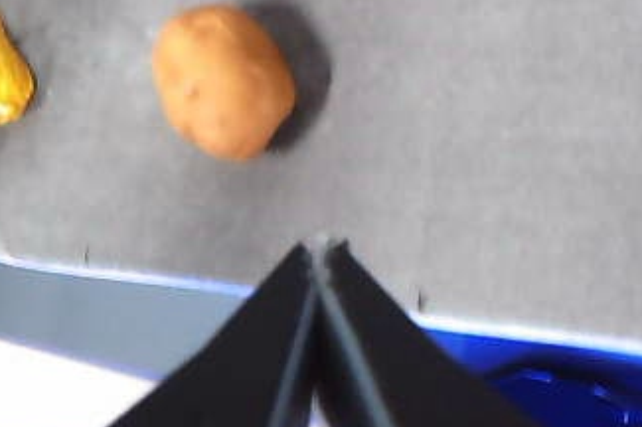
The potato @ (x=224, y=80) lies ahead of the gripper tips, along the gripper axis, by 288 mm.
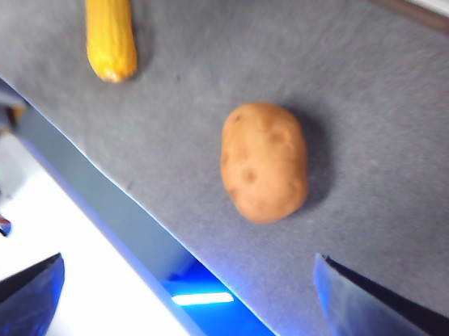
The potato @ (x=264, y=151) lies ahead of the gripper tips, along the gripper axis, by 139 mm.
